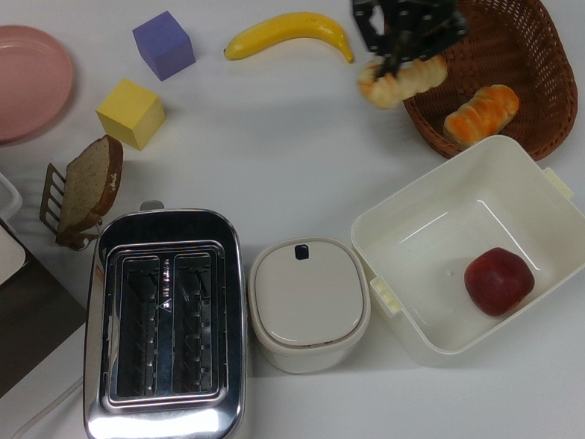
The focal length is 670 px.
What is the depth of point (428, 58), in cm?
73.1
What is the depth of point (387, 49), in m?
0.724
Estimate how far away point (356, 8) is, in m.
0.683
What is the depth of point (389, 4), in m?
0.680
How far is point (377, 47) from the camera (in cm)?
72.2
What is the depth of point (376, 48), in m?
0.730
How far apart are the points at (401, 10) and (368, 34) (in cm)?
4.7
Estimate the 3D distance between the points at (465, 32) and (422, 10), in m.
0.055
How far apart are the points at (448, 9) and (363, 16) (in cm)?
8.8
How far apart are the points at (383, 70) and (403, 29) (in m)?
0.059
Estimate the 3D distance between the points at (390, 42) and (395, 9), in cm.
4.2
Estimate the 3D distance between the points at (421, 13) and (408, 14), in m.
0.017
